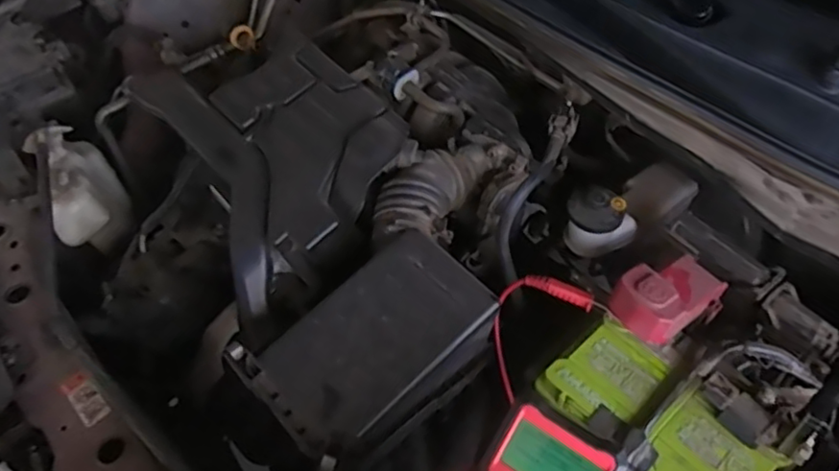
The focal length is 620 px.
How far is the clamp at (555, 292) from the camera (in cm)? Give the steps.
Edges: (523, 277), (593, 305)
True size ≈ 7.1 cm
Size in the image = √((593 − 523)² + (305 − 277)²) = 75 px
Distance = focal length × true size ÷ size in the image = 620 × 7.1 ÷ 75 = 58.7 cm
